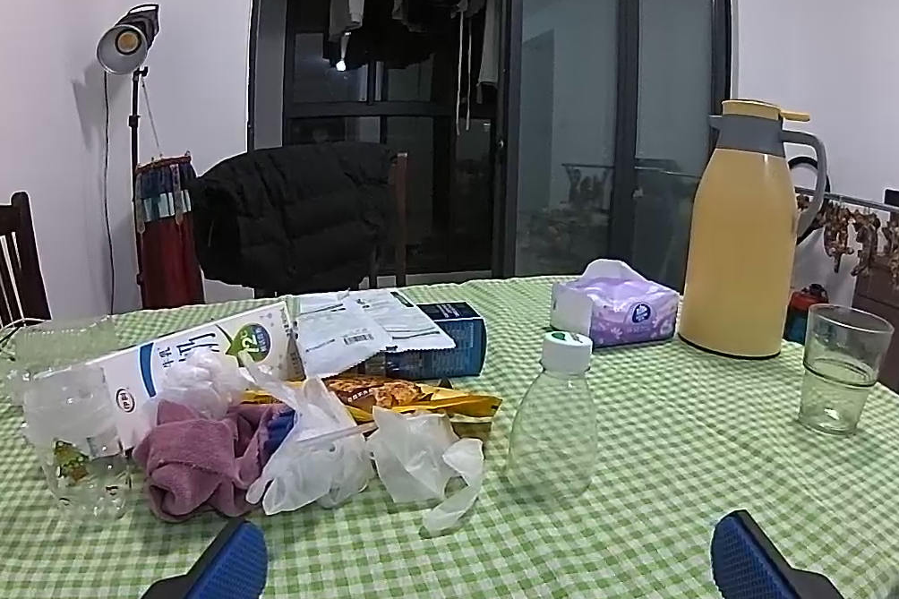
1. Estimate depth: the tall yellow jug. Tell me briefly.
Around 579 millimetres.
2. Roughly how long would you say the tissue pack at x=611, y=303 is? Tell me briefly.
Maybe 156 millimetres.
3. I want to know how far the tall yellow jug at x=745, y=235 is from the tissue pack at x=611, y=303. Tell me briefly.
Roughly 181 millimetres.
